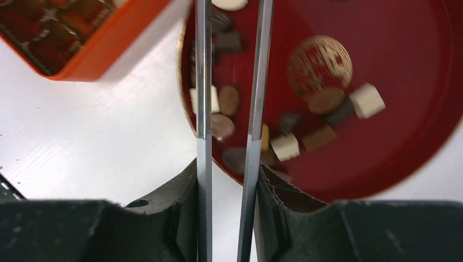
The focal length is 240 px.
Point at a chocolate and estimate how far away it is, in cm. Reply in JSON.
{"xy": [229, 95], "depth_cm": 25.4}
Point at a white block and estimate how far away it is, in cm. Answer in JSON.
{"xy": [365, 97], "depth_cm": 24.7}
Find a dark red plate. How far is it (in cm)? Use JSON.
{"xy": [399, 35], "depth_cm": 24.9}
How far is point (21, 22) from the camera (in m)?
0.224
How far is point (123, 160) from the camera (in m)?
0.293
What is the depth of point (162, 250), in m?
0.060
